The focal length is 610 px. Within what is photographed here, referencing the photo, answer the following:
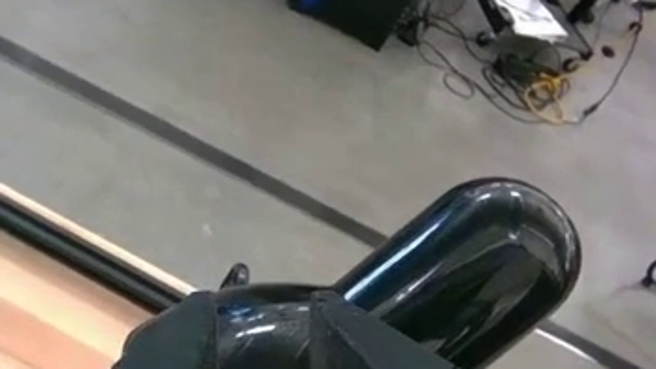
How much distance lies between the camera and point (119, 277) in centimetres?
47.3

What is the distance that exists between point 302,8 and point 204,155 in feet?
3.577

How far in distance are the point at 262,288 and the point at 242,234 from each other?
1525 millimetres

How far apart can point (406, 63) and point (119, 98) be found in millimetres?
1343

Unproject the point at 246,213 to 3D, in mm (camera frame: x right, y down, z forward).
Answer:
(-242, 85, 1779)

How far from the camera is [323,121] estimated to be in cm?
225.6

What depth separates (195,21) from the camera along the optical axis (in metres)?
2.348

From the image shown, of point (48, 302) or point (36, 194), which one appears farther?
point (36, 194)

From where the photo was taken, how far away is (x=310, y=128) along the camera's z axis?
2.191 m

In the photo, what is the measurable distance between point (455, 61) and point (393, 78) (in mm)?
446

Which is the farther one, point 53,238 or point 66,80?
point 66,80

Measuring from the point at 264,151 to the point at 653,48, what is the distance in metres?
2.937

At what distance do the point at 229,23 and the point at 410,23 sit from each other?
84.1 centimetres

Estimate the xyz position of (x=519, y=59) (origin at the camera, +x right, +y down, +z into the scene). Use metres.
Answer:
(0.877, -0.584, 3.120)

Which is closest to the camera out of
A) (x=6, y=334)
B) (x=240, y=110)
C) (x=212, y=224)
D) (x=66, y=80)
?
(x=6, y=334)

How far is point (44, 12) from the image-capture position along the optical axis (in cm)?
203.5

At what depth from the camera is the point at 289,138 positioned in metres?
2.109

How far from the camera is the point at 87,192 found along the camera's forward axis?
158.3cm

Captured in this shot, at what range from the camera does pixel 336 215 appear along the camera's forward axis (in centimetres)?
194.6

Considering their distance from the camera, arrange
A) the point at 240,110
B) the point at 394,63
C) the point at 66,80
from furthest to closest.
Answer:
the point at 394,63 → the point at 240,110 → the point at 66,80

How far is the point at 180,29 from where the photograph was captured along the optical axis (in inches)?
89.76

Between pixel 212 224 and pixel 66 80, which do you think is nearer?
pixel 212 224

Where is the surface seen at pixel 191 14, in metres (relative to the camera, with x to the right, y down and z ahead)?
(-0.535, -0.665, 2.377)
